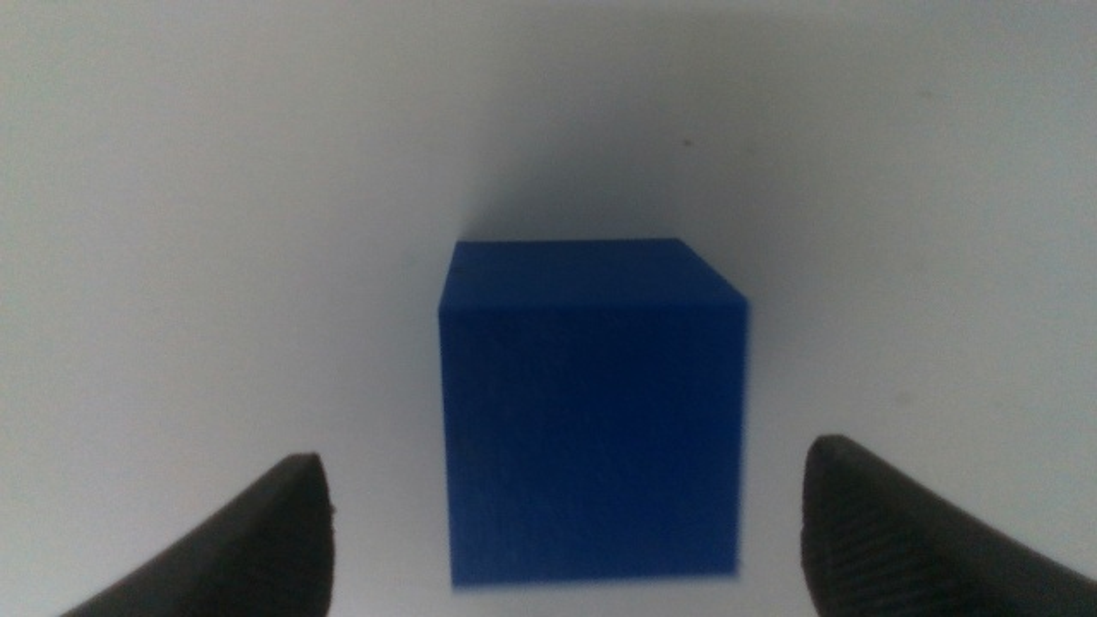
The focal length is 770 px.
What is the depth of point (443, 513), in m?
0.174
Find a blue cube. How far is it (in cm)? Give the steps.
Position in the image: (590, 412)
Opposite edges: (444, 415), (742, 411)
Size in the image = √((742 − 444)² + (415 − 411)²) = 298 px
Real size ≈ 4.5 cm
Depth = focal length × real size ÷ size in the image = 770 × 4.5 ÷ 298 = 11.6 cm
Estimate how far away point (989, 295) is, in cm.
17.1
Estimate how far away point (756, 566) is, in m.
0.182
